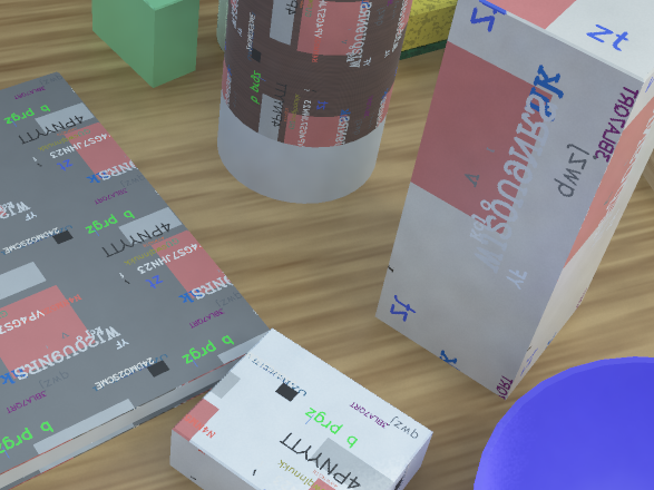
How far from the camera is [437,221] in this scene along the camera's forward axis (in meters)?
0.477

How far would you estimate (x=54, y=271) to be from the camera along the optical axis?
513mm

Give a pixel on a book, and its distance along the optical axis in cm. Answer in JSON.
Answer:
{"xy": [26, 278], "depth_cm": 50.8}

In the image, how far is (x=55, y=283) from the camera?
0.509 m

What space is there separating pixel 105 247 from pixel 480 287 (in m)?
0.177

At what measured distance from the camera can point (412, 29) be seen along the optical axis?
2.176ft

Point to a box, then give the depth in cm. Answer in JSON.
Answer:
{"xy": [147, 20], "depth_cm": 60.3}

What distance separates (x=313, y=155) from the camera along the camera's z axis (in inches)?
22.09

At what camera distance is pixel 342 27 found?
0.504 meters

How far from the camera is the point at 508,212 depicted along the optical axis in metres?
0.450

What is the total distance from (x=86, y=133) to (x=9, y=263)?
0.096m

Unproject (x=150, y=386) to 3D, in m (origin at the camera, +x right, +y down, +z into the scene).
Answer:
(-0.075, 0.061, 0.478)

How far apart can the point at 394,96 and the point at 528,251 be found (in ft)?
0.729

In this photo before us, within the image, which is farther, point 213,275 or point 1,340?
point 213,275

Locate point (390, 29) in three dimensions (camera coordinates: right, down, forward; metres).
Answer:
(0.029, -0.100, 0.521)

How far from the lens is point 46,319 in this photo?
1.622ft

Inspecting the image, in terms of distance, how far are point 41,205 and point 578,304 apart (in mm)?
267

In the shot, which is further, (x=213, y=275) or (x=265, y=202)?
(x=265, y=202)

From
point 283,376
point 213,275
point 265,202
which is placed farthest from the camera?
point 265,202
